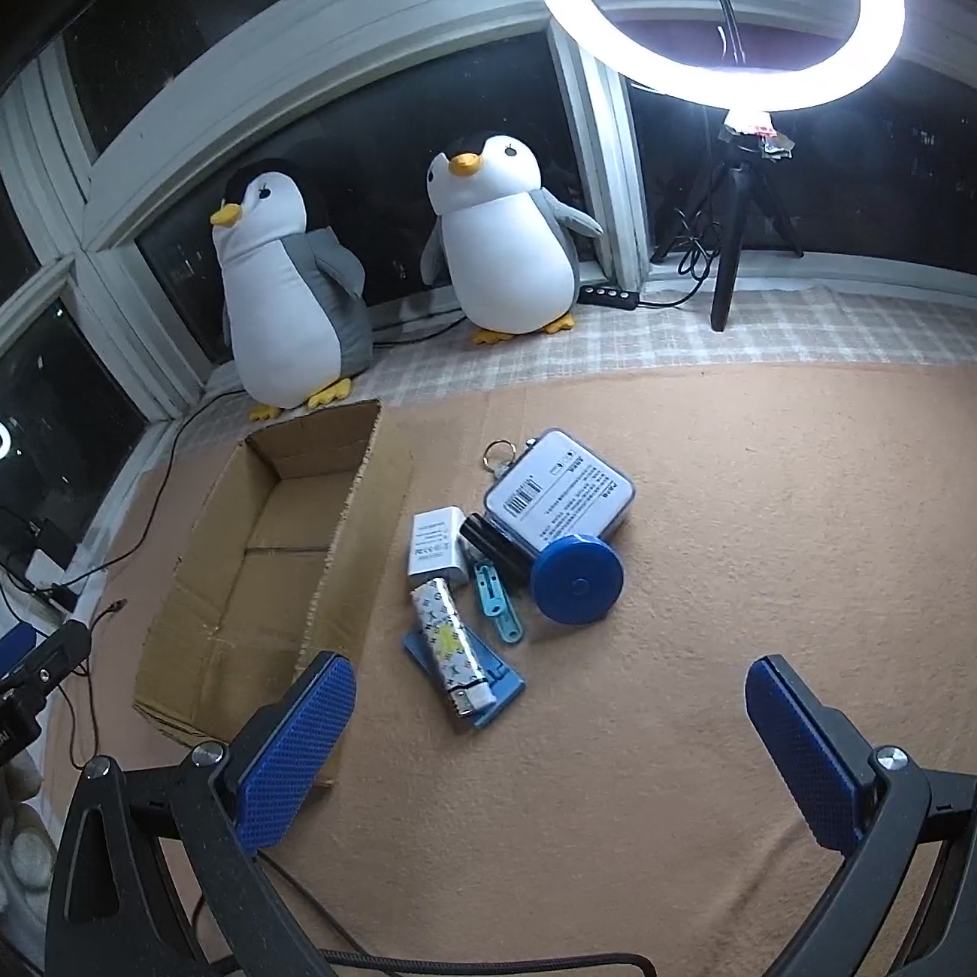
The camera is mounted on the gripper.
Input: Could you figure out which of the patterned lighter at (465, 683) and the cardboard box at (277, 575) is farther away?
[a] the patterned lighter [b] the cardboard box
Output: b
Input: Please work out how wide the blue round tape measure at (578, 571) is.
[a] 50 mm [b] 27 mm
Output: a
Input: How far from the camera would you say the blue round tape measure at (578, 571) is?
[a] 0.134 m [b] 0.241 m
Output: b
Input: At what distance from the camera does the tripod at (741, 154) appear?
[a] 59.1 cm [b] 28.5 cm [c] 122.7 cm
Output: b
